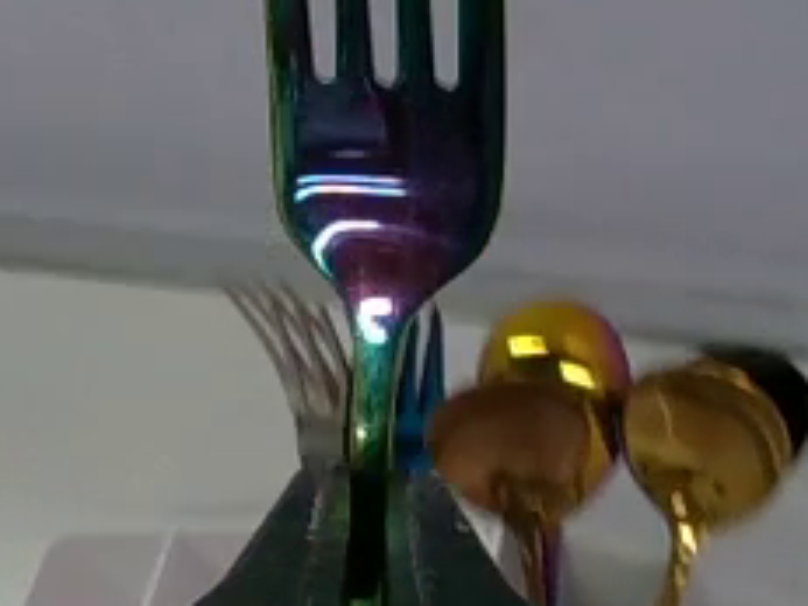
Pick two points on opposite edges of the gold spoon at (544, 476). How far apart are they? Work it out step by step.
Real size ≈ 3.3 cm
Edge pixels: (493, 513), (607, 432)
Apparent size = √((607 - 493)² + (513 - 432)²) = 140 px
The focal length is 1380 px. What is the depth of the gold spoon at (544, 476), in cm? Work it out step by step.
Depth = focal length · real size / apparent size = 1380 · 3.3 / 140 = 32.5 cm
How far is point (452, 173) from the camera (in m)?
0.157
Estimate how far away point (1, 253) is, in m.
0.609
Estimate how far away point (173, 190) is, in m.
0.577
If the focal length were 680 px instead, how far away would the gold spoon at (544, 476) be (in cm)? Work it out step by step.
Depth = focal length · real size / apparent size = 680 · 3.3 / 140 = 16.0 cm
